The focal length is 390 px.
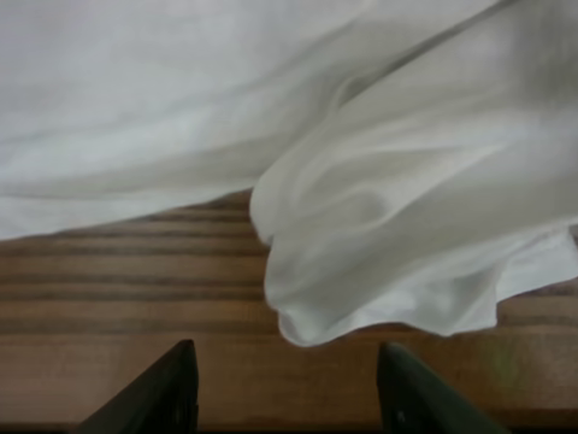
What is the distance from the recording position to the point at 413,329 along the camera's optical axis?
0.520 feet

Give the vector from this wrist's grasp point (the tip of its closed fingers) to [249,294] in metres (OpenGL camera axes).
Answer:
(-0.016, 0.005, -0.054)

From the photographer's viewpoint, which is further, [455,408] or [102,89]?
[102,89]

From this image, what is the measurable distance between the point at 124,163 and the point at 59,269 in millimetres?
56

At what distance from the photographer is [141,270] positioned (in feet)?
0.470

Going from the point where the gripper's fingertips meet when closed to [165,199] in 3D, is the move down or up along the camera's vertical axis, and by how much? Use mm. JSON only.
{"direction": "up", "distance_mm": 40}

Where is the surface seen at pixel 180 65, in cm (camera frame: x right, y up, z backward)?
(-2.8, 3.9, -10.1)

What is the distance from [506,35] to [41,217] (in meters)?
0.147

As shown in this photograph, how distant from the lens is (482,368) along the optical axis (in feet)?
0.565

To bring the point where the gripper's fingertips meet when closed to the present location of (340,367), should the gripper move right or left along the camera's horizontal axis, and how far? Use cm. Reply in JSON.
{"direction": "right", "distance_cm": 2.1}

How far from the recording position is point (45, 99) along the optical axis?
0.107 meters

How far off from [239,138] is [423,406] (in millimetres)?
80

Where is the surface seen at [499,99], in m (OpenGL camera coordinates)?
(0.054, 0.030, -0.099)

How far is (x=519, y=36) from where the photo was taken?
9.4cm

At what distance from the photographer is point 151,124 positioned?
11.0 cm

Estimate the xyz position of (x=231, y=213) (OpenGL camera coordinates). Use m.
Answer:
(-0.018, 0.001, -0.127)

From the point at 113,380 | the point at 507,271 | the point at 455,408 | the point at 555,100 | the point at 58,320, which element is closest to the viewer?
the point at 455,408

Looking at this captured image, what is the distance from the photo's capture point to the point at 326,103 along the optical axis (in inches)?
4.12

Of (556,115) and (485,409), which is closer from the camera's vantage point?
(556,115)

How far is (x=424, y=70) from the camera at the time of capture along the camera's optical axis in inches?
3.87

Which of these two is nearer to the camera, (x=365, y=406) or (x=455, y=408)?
(x=455, y=408)

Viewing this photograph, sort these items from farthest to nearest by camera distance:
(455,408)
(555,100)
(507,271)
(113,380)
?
(113,380) > (507,271) > (555,100) > (455,408)

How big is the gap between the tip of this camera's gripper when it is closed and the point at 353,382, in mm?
100

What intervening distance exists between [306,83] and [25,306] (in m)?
0.141

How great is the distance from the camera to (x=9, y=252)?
0.140 meters

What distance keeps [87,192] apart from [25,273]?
0.163 feet

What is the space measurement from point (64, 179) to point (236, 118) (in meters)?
0.058
